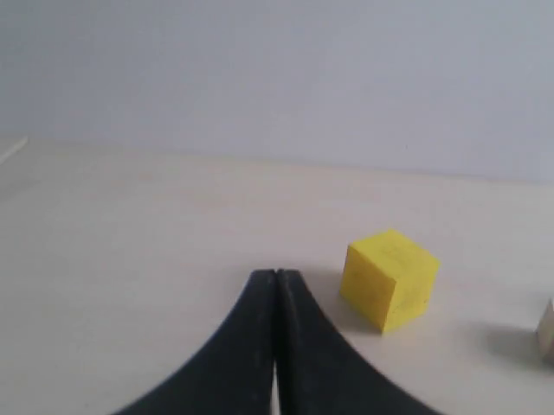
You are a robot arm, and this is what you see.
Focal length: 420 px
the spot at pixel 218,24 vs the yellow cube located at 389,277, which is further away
The more distant is the spot at pixel 218,24.

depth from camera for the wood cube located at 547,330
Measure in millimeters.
Around 379 millimeters.

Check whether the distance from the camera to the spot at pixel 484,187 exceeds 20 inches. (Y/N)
Y

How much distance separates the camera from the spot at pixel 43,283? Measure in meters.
About 0.412 meters from the camera.

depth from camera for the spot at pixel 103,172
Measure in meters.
0.618 meters.

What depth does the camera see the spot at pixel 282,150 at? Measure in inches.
Depth: 26.9 inches.

